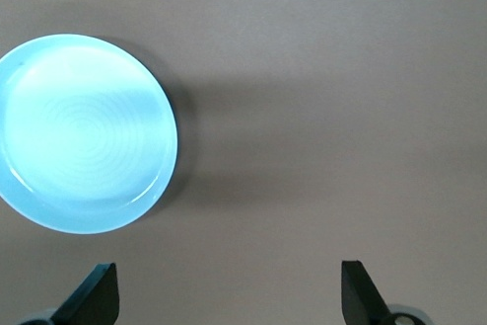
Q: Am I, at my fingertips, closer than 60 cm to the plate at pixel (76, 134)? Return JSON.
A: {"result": true}
